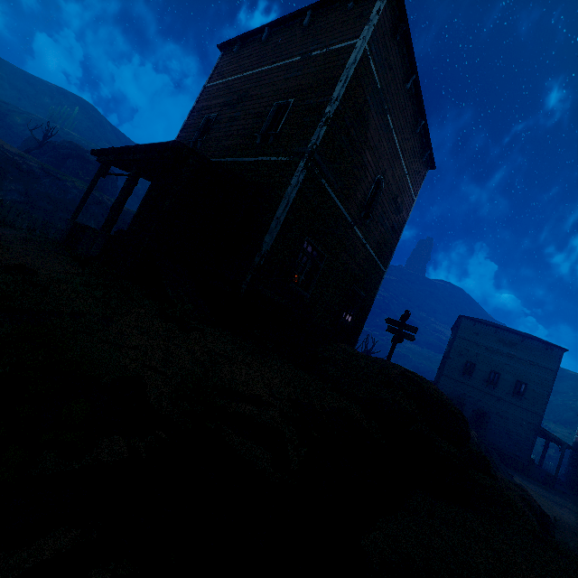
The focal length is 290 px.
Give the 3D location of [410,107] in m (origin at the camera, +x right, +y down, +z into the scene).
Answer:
(4.85, -7.23, 11.53)

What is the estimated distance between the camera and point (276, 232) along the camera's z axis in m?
7.62

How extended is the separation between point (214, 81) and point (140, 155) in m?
6.71

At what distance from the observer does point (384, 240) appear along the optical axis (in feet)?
42.6

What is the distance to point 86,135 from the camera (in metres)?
75.4

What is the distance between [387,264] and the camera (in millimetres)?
14016

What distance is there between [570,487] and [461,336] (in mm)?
16695

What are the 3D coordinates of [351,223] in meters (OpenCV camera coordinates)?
(2.26, -2.36, 10.42)

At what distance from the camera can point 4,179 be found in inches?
858

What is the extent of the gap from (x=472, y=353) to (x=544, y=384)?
559 centimetres

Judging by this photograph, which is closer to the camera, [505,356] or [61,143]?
[505,356]

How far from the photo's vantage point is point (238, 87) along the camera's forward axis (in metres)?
11.4

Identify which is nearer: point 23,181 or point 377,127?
point 377,127

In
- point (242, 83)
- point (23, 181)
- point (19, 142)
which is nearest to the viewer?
point (242, 83)

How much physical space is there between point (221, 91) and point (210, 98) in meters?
0.63

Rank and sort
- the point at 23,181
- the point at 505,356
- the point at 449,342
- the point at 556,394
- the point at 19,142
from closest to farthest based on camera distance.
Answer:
the point at 23,181 → the point at 505,356 → the point at 449,342 → the point at 19,142 → the point at 556,394

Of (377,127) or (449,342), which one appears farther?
(449,342)

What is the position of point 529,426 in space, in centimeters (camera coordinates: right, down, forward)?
(2042, 1168, 2452)

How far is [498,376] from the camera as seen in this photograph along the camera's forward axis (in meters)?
26.5

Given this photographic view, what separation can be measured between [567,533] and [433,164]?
56.8ft

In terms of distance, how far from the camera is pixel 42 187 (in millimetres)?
23438

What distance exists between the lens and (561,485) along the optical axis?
89.6 ft

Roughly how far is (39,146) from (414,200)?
35314 mm
